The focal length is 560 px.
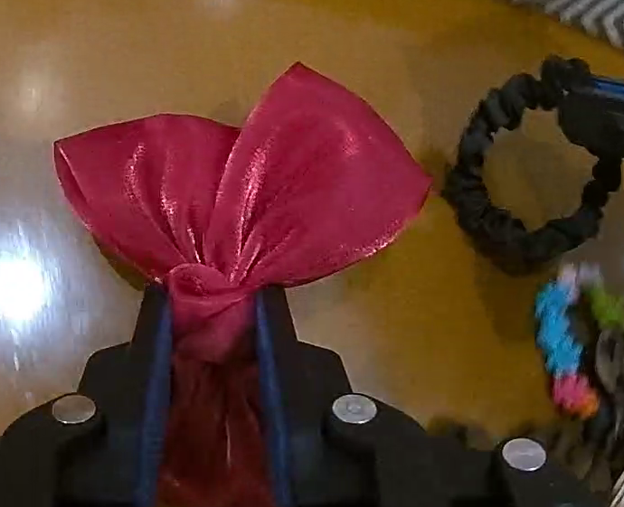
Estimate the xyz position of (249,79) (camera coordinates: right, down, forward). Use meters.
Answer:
(-0.020, -0.057, 0.177)

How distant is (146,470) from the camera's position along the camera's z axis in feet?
0.24

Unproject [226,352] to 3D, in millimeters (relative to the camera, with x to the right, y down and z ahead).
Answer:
(-18, 22, 119)

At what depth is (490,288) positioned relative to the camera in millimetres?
188

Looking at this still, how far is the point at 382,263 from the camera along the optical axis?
0.582 feet

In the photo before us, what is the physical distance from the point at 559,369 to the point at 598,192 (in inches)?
2.41

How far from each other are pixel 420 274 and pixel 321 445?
10.8 centimetres

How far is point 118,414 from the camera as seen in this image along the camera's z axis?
0.08m

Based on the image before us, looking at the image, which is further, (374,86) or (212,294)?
(374,86)

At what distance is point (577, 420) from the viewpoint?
0.18 metres

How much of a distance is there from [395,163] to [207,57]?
0.08 metres

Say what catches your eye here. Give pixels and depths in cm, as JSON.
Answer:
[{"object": "red satin bow", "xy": [244, 187], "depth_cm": 12.4}]

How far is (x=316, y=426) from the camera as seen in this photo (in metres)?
0.08

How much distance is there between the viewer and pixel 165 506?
142 mm

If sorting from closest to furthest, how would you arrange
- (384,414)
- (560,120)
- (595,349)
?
(384,414)
(560,120)
(595,349)

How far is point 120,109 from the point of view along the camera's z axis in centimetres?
16.0

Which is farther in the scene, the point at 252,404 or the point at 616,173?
the point at 616,173

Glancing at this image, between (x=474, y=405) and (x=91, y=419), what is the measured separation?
0.14 m
